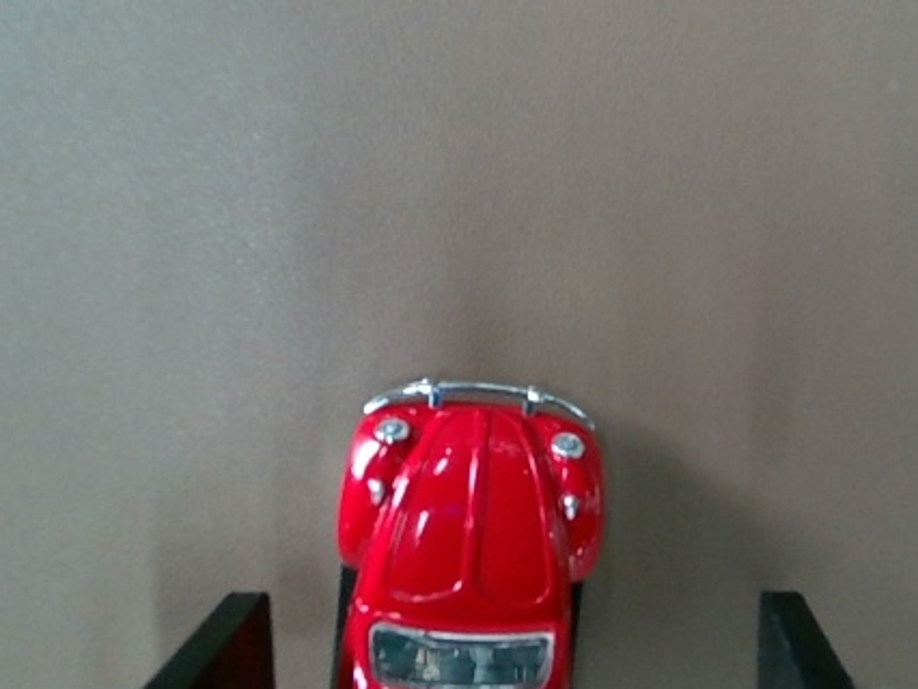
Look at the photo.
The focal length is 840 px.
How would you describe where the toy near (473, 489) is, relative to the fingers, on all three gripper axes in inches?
0.3 left, then 1.1 up, then 0.5 back
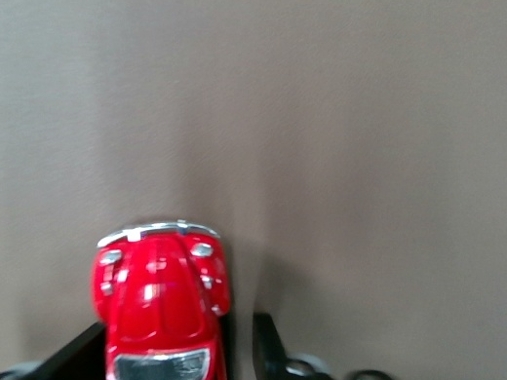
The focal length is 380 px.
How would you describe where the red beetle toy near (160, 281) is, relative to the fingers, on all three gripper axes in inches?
0.2 left, then 1.3 up, then 1.3 back
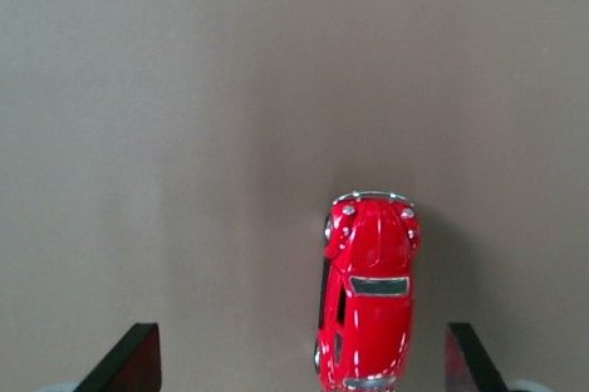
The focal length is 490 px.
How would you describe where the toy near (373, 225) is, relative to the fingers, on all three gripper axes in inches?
1.2 right, then 0.7 up, then 3.3 forward
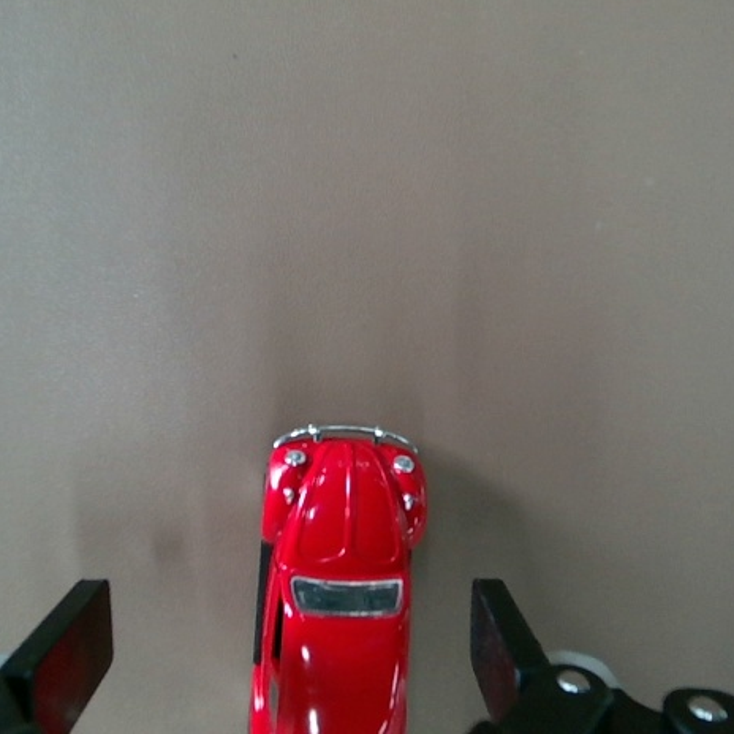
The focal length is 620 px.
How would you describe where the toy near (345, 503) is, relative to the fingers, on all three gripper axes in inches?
0.6 right, then 0.8 up, then 0.5 forward
